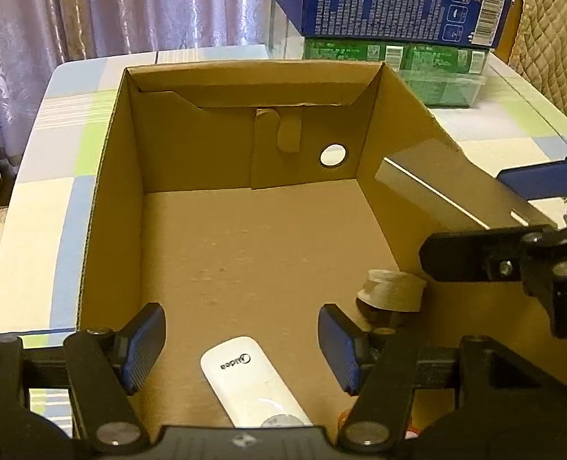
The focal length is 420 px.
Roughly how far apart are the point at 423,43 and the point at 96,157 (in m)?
0.397

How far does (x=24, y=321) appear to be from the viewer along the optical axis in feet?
0.900

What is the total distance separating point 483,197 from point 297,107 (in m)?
0.203

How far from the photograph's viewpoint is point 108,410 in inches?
2.57

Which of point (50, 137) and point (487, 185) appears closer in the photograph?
point (487, 185)

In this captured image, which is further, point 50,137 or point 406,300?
point 50,137

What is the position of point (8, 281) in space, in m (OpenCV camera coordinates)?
(-0.224, 0.045, 0.295)

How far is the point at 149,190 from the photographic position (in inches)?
14.63

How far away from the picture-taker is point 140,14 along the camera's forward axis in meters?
1.248

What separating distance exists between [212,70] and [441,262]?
0.740 feet

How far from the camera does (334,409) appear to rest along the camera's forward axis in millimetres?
261

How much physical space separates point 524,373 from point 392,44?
17.93 inches

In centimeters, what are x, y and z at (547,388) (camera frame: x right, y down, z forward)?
(5.2, 3.1, 6.7)

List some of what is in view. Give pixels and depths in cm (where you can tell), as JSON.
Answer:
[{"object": "white Midea remote", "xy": [251, 385], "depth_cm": 25.0}, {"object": "open cardboard box", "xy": [106, 189]}, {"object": "padded chair", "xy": [561, 19], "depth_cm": 65.5}, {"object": "panel", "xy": [442, 189], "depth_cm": 15.4}]

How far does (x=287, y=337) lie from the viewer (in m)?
0.295

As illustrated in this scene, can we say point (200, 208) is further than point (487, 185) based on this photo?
Yes

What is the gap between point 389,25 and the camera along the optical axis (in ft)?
1.421

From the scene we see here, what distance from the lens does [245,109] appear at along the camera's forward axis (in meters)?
0.330
